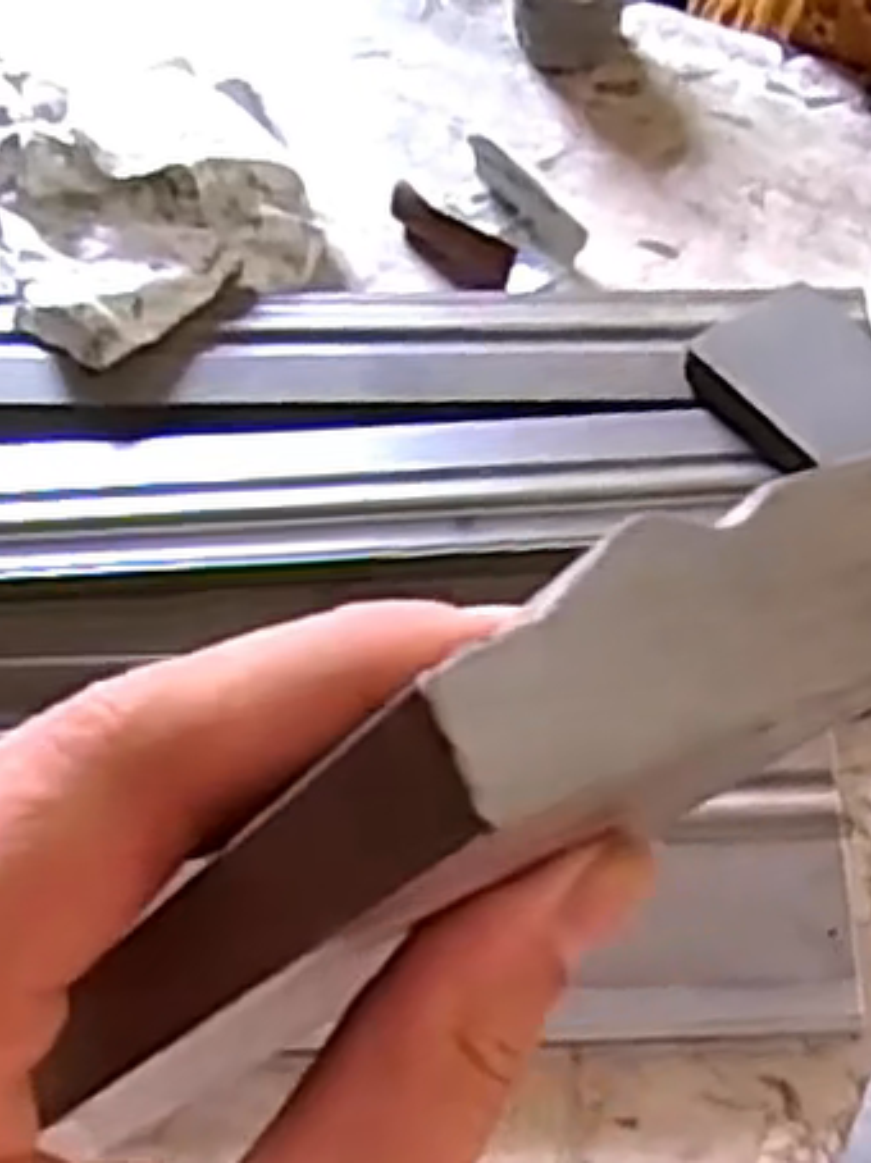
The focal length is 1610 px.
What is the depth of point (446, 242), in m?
0.828
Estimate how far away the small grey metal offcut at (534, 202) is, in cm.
85.1
